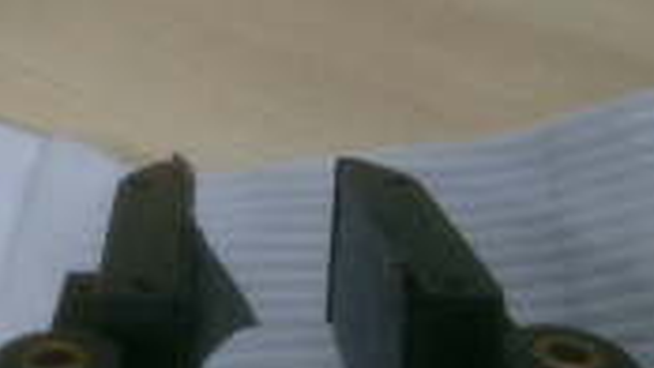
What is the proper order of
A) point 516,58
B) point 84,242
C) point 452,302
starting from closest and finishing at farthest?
1. point 452,302
2. point 84,242
3. point 516,58

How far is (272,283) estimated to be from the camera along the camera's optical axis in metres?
0.152

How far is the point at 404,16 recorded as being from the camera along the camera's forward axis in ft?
0.583

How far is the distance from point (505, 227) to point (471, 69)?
34 mm

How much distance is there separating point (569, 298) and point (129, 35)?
10.5 cm

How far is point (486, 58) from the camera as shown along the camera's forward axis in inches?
6.78

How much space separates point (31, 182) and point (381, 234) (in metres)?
0.103

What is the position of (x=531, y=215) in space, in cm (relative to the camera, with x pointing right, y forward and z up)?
(3.6, 15.7, -0.6)

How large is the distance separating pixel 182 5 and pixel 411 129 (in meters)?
0.060

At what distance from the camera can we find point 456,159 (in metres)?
0.163

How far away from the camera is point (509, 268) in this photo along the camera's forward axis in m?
0.153

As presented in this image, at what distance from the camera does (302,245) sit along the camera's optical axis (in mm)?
156

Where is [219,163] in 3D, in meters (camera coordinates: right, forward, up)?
(-0.022, 0.165, 0.004)

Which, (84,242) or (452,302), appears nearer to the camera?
(452,302)

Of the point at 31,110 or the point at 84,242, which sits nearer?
the point at 84,242

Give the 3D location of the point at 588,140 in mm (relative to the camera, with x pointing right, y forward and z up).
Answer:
(48, 163, 8)

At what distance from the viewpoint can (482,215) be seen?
0.517 feet

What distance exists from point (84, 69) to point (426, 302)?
0.128 metres

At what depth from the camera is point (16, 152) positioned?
0.539 ft

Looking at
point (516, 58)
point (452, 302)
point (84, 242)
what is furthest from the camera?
point (516, 58)

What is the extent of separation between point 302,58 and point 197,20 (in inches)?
1.03

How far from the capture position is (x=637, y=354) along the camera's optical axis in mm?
145
